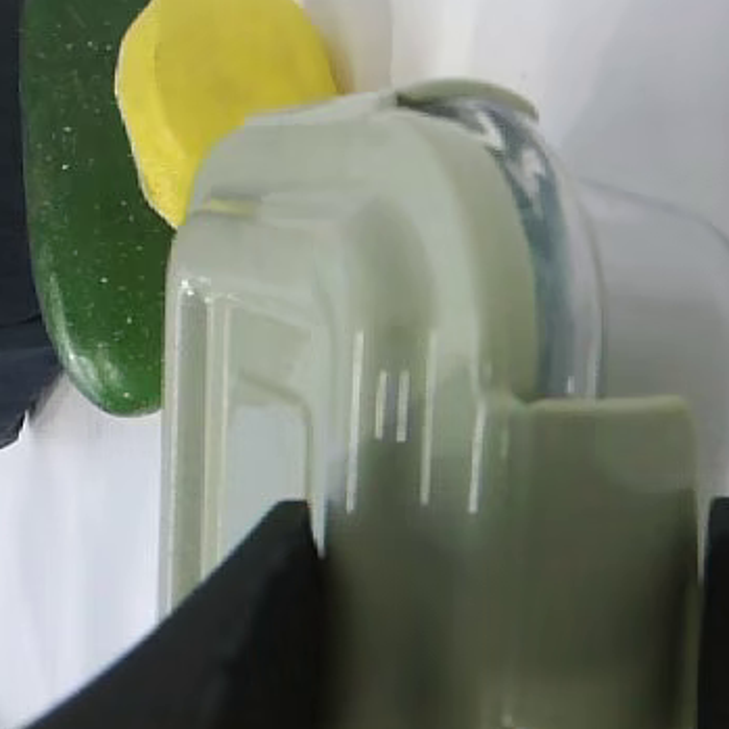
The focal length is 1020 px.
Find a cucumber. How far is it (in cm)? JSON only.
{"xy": [101, 245], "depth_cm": 29.5}
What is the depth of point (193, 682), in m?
0.08
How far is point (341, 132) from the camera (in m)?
0.13
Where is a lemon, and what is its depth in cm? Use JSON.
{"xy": [222, 49], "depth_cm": 22.4}
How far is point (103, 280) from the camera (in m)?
0.29
